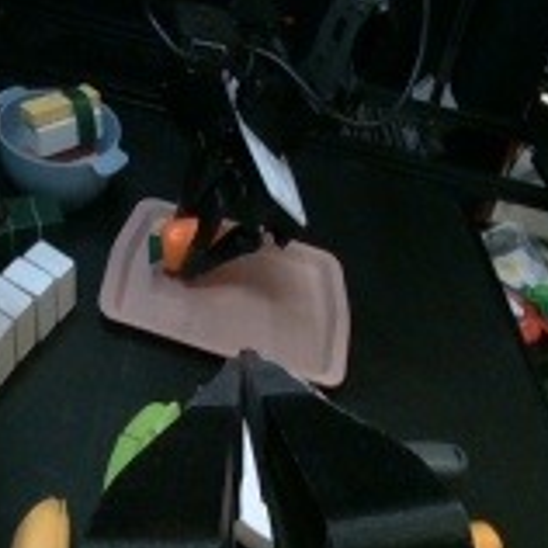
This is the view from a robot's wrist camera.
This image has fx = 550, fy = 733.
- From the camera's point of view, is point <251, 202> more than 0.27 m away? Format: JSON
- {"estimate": true}
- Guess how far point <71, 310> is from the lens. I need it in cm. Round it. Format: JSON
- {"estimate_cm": 45}
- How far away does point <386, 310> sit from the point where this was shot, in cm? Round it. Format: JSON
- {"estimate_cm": 56}
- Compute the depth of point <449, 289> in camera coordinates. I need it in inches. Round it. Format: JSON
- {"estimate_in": 24}
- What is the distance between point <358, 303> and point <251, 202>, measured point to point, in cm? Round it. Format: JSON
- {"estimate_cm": 16}
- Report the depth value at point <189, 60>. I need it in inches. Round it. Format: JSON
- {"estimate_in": 16}
